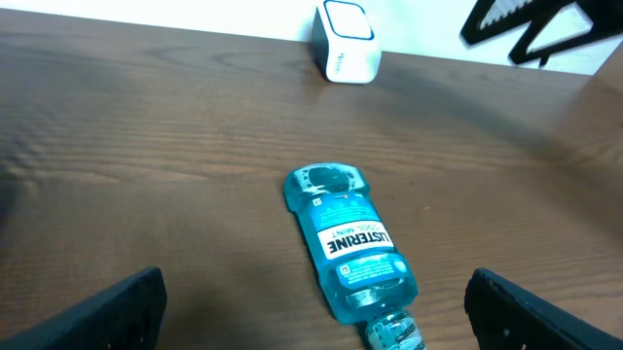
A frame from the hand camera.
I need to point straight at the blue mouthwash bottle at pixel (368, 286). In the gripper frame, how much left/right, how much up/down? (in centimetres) right by 4 centimetres; down by 9 centimetres
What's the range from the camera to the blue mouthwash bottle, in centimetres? 21 centimetres
